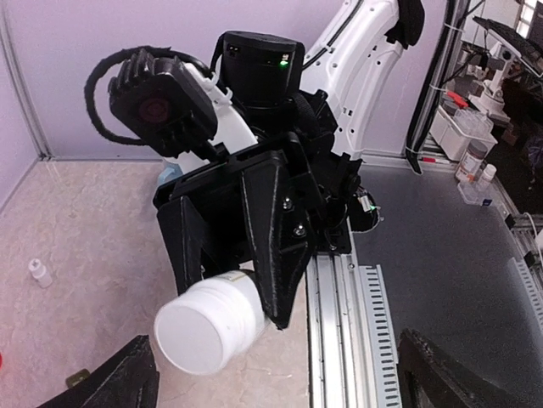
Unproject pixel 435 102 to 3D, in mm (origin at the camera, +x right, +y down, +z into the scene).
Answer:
(373, -233, 590)

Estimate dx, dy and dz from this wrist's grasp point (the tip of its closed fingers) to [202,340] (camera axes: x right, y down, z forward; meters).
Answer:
(-0.024, -0.007, -0.006)

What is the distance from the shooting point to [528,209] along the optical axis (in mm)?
1858

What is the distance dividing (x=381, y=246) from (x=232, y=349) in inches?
18.68

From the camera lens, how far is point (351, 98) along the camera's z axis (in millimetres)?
406

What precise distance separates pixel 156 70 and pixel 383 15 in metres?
0.31

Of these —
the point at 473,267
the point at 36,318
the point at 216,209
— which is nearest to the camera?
the point at 216,209

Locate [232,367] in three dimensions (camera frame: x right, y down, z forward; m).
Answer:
(-0.054, 0.218, 0.360)

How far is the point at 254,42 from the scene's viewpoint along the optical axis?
0.634 feet

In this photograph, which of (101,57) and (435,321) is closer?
(435,321)

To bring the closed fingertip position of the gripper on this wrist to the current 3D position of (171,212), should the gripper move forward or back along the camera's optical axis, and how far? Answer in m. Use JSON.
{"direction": "forward", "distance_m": 0.066}

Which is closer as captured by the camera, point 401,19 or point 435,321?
point 401,19

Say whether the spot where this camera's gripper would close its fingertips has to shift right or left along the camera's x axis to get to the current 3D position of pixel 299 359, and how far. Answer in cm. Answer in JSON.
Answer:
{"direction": "right", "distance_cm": 3.6}

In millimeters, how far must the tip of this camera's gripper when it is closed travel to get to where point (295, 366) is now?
322

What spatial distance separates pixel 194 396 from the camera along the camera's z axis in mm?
327

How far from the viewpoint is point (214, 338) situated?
0.09 meters

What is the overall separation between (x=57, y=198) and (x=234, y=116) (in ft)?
1.98

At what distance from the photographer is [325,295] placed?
446 millimetres

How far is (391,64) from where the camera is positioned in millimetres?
384

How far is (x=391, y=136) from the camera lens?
27.11 inches

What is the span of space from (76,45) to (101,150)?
11.83 inches

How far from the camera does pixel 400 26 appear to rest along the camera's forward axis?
333 millimetres

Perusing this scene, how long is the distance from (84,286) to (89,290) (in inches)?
0.54

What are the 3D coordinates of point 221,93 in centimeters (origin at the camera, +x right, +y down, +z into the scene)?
(-2.7, -5.8, 15.0)

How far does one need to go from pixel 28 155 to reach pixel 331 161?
80.0 cm

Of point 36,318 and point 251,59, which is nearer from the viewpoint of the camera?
point 251,59

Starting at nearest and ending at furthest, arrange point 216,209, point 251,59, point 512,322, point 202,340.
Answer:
point 202,340
point 216,209
point 251,59
point 512,322
